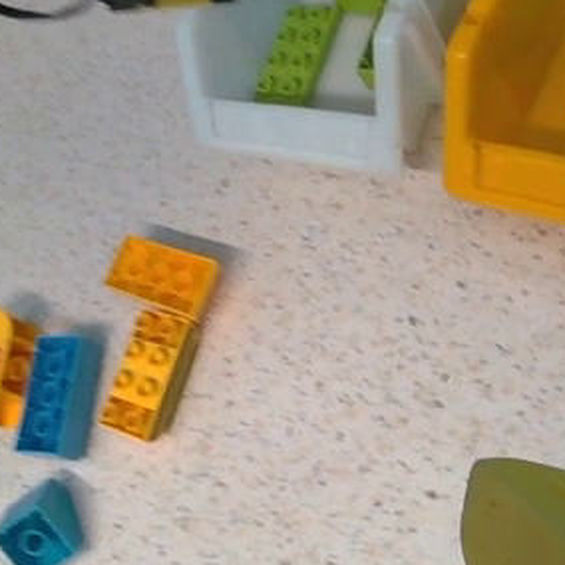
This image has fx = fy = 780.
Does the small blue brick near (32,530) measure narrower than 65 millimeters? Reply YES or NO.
YES
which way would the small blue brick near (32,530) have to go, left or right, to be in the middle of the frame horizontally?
Right
